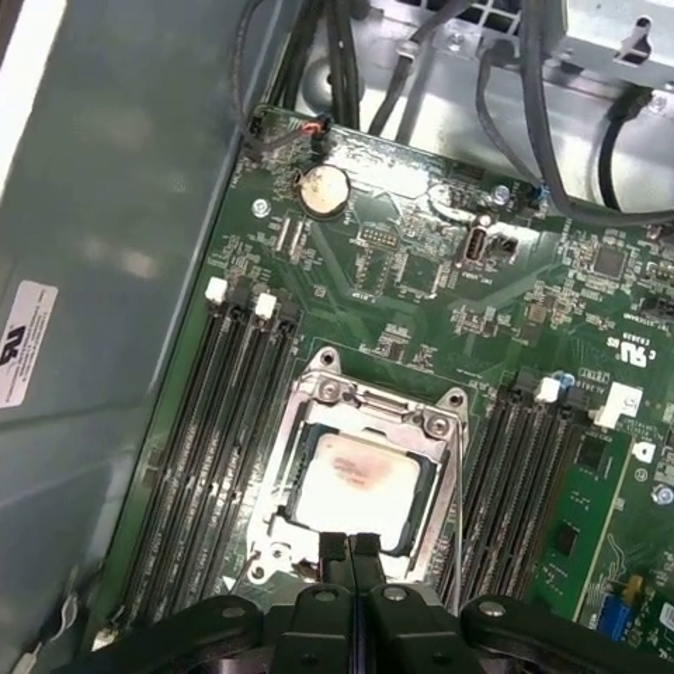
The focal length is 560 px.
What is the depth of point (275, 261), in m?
0.236
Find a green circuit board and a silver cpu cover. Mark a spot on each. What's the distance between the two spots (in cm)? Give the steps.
Green circuit board: pixel (421, 322), depth: about 23.3 cm
Silver cpu cover: pixel (365, 457), depth: about 22.4 cm
Difference in the image plane: about 5.9 cm
Depth difference = 23.3 - 22.4 = 0.9 cm
Distance = sqrt(difference in the image plane^2 + depth difference^2) = sqrt(5.9^2 + 0.9^2) = 6.0 cm
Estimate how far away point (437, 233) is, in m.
0.234
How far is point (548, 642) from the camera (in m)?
0.097
